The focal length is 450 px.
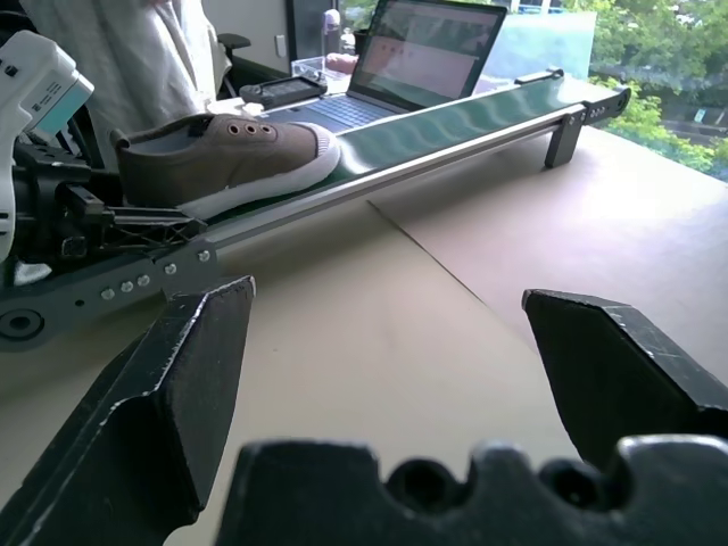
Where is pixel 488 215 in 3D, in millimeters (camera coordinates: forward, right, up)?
(390, 113, 50)

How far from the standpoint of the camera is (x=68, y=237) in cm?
20.2

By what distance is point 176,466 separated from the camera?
6.2cm

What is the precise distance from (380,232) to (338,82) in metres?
0.843

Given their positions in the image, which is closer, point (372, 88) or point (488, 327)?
point (488, 327)

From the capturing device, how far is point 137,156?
23.1 centimetres

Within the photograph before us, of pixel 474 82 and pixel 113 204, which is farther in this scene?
pixel 474 82

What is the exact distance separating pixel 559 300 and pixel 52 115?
8.29 inches

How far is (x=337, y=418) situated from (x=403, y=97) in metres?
0.622

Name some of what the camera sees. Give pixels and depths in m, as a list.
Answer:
- shoe [221,154]: 0.250 m
- conveyor [455,131]: 0.376 m

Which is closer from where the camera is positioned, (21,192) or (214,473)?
(214,473)

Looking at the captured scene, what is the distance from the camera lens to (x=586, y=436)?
79 mm

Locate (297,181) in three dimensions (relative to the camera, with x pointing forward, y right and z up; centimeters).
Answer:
(28.7, -3.9, 5.8)

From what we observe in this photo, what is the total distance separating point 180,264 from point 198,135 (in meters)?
0.075

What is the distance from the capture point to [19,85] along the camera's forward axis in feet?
0.565

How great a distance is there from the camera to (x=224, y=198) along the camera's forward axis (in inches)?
10.38

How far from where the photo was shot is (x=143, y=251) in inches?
9.27

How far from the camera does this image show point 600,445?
0.074m
